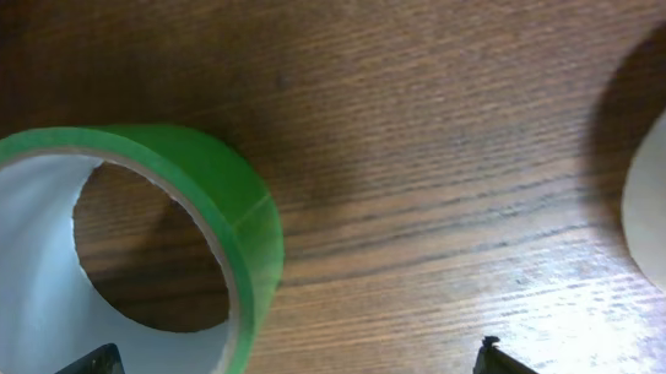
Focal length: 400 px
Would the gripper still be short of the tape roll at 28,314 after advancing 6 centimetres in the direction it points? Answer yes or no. no
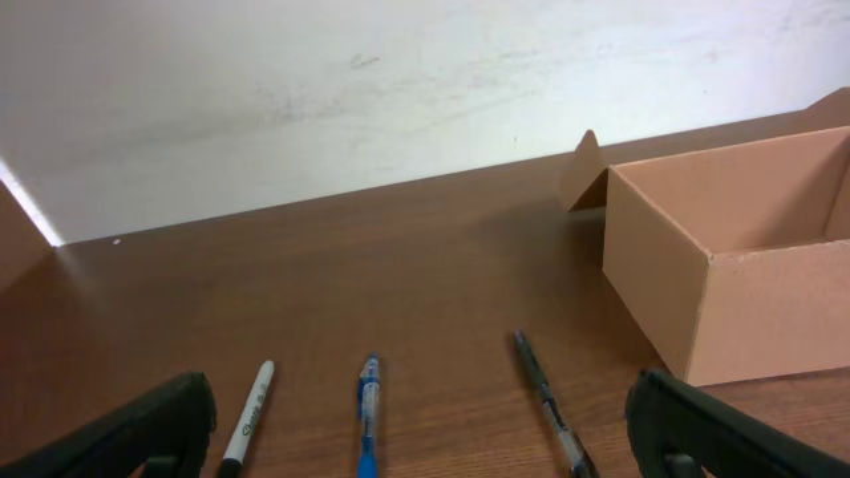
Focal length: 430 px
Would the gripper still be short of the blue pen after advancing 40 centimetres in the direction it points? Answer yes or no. no
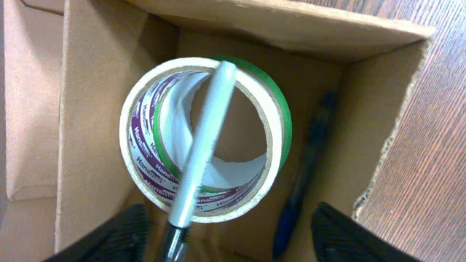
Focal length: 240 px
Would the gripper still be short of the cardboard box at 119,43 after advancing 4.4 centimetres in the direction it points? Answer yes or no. yes
